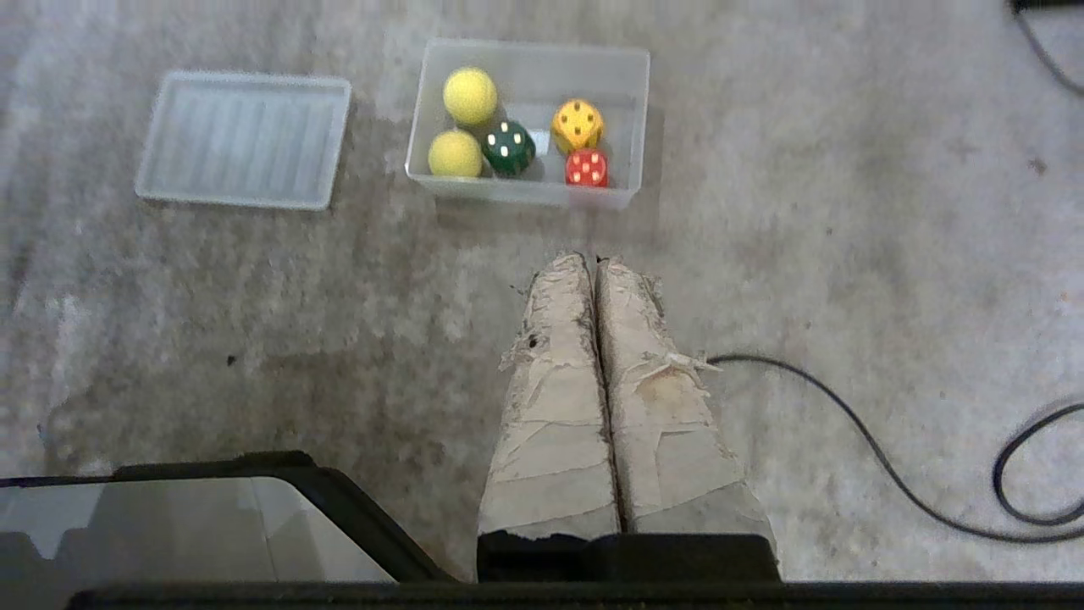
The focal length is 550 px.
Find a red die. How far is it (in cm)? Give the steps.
Position in the image: (585, 166)
Edges: (566, 167), (607, 167)
Apparent size = 607 - 566 = 41 px
Real size ≈ 4.7 cm
Distance from the camera = focal length * real size / apparent size = 550 * 4.7 / 41 = 63.0 cm
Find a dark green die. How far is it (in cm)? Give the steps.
Position in the image: (506, 145)
Edges: (492, 130), (525, 168)
Apparent size = sqrt((525 - 492)^2 + (168 - 130)^2) = 50 px
Real size ≈ 5.7 cm
Distance from the camera = focal length * real size / apparent size = 550 * 5.7 / 50 = 62.7 cm
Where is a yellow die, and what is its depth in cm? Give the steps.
Position in the image: (577, 125)
Edges: (552, 131), (602, 118)
Apparent size = sqrt((602 - 552)^2 + (131 - 118)^2) = 52 px
Real size ≈ 6.2 cm
Distance from the camera = focal length * real size / apparent size = 550 * 6.2 / 52 = 65.6 cm
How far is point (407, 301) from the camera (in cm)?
65.7
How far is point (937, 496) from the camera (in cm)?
57.7
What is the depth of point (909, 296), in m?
0.617
